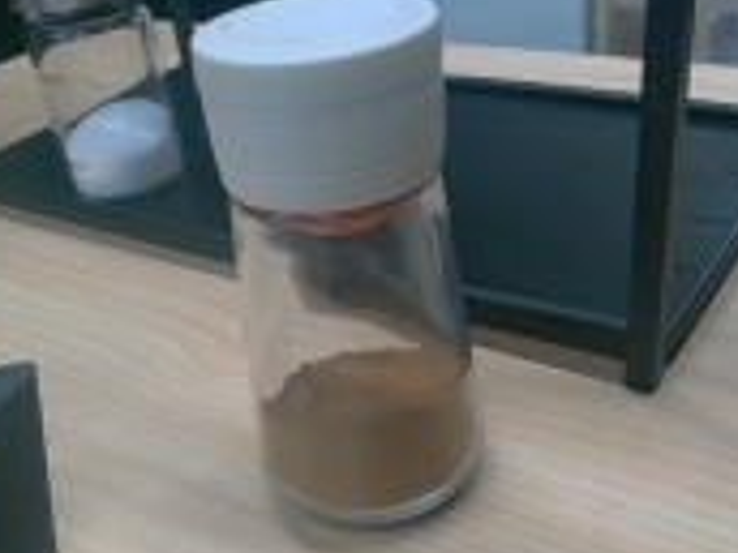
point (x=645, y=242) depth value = 288 mm.
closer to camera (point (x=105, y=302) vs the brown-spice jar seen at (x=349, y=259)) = The brown-spice jar seen at (x=349, y=259).
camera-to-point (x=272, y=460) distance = 281 mm.
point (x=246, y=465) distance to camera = 311 mm.
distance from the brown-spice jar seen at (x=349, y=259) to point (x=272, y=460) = 79 mm.
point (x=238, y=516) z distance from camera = 290 mm.
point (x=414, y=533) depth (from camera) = 274 mm.
